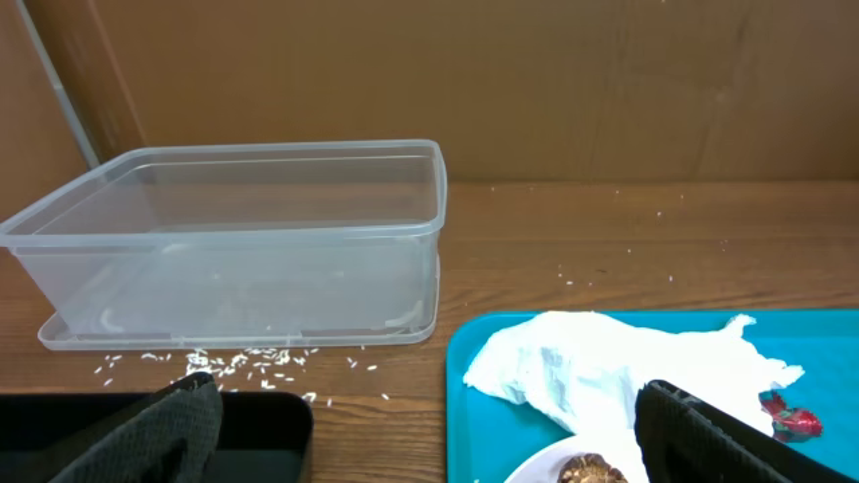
In which direction, left or right, would the white shallow bowl at column 615, row 444 travel across the frame if it were brought toward the middle? left
Which way should I slide the picture under the crop box to centre the white shallow bowl at column 615, row 444, left or right? left
